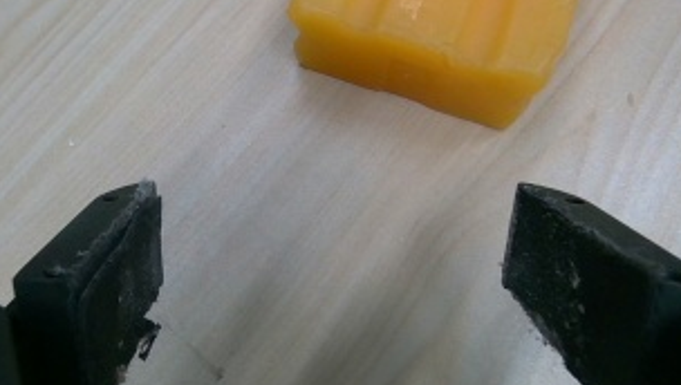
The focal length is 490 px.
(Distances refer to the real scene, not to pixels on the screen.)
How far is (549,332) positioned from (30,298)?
84 mm

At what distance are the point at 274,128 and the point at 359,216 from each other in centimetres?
3.8

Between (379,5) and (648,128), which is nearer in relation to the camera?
(379,5)

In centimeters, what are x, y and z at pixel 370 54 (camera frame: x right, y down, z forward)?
(0.8, -3.8, 13.4)

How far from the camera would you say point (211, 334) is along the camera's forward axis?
0.436 ft

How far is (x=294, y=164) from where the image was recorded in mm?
147

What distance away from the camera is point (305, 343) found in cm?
13.3

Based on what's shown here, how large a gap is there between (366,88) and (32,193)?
4.33 inches

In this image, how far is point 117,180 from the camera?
0.474 feet

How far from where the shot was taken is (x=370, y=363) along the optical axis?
0.13 meters

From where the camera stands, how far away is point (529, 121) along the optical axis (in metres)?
0.15

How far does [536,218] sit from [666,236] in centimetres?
7.5

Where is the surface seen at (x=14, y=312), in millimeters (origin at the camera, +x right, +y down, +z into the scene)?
(-44, 16, 62)

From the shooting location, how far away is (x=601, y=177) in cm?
14.8

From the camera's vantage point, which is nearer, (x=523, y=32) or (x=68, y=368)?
(x=68, y=368)

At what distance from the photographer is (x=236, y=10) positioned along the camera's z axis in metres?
0.16

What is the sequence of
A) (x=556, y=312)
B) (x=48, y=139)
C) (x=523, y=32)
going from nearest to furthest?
1. (x=556, y=312)
2. (x=523, y=32)
3. (x=48, y=139)

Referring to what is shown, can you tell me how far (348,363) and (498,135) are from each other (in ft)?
0.26

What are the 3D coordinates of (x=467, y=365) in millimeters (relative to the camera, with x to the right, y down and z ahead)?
(33, 46, 133)

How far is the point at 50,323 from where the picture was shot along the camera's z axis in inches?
2.43

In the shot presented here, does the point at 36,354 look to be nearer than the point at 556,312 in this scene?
Yes

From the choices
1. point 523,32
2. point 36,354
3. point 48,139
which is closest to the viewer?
point 36,354

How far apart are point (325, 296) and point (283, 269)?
14 millimetres
